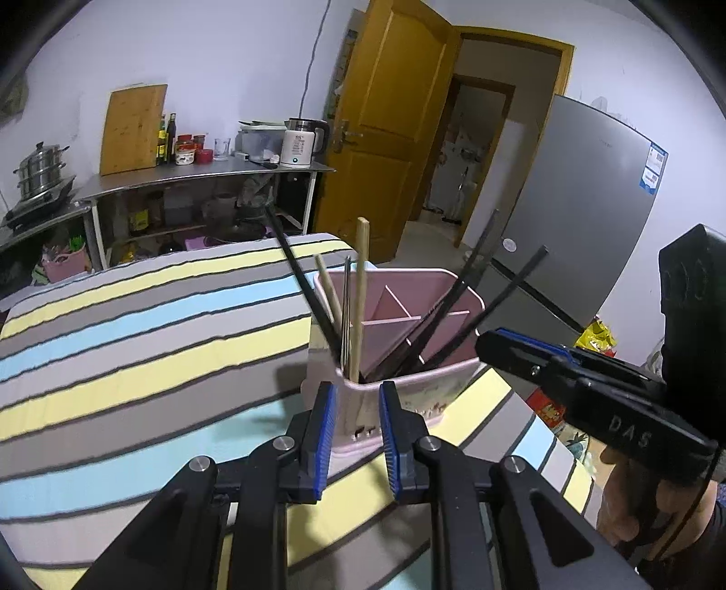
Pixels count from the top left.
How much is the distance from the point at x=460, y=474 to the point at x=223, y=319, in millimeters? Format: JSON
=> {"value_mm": 347}
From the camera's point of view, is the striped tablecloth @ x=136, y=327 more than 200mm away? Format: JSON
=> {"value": true}
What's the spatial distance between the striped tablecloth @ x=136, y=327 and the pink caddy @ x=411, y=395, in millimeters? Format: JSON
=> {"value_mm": 346}
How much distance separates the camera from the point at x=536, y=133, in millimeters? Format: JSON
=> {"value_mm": 1814}
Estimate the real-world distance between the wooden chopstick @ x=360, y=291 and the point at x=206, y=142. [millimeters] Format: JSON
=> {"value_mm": 1532}
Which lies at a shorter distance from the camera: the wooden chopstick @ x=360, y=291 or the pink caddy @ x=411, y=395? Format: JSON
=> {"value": "wooden chopstick"}
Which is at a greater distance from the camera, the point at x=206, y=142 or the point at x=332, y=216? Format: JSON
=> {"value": "point at x=332, y=216"}
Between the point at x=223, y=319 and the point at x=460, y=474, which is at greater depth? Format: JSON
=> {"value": "point at x=223, y=319"}
